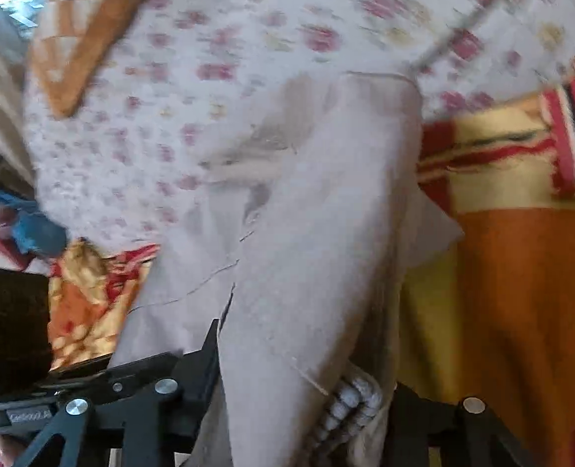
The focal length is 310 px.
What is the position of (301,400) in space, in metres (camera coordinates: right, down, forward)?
(0.004, 0.037, 0.061)

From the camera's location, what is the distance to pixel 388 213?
0.080 m

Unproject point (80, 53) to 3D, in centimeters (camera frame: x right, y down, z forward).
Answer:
(-31.4, -28.7, 33.3)

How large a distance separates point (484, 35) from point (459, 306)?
0.658 feet

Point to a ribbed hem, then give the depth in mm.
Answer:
(348, 411), 65 mm

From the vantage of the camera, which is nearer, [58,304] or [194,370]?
[194,370]

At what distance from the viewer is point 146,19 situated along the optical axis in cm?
29.3

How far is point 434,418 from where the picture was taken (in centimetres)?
6.6

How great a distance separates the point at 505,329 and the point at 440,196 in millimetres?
108

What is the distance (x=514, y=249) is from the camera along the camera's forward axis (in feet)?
0.439

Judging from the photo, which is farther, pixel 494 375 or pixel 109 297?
pixel 109 297

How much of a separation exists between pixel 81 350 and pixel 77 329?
0.060 meters

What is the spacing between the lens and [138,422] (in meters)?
0.060

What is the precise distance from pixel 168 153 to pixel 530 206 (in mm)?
400

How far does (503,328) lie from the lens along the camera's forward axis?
11.4 cm

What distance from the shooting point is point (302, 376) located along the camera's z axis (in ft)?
0.208

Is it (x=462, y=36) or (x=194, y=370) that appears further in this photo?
(x=462, y=36)

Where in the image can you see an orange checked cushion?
[92, 8]

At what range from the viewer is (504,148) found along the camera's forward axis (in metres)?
0.172
